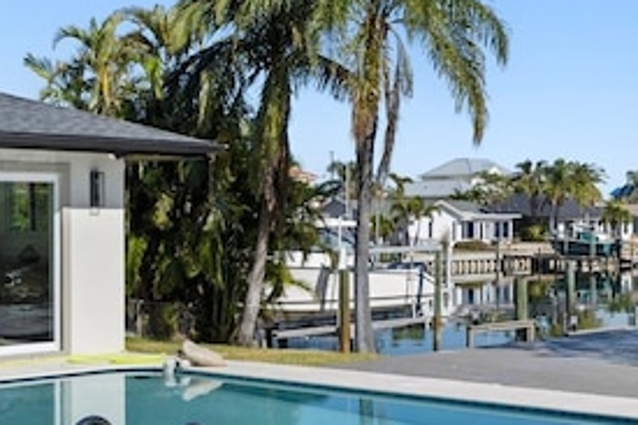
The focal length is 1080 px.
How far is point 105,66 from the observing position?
2347cm

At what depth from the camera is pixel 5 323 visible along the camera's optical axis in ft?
47.8

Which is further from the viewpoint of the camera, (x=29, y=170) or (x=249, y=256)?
(x=249, y=256)

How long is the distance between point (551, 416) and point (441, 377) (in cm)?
231

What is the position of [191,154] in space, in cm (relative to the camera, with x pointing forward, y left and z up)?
(1527, 176, 80)

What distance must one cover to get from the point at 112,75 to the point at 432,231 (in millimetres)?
50088

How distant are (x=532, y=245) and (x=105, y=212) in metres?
61.7

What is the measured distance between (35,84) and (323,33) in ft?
43.5

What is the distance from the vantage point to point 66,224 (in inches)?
588

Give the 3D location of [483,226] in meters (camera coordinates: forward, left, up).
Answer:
(76.32, -11.79, -0.99)

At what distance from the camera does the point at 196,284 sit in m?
21.3

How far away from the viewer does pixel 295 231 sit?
22138 millimetres

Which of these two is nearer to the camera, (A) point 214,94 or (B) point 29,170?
(B) point 29,170

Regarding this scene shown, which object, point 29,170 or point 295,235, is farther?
point 295,235

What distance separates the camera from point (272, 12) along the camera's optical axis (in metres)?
19.7

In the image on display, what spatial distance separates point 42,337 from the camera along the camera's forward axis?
1488cm

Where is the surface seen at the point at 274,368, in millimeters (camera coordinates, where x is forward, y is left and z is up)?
(13808, 552, -1985)

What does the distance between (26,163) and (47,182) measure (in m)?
0.40

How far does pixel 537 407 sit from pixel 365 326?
381 inches

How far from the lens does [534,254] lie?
6961cm

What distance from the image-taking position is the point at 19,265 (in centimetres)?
1465
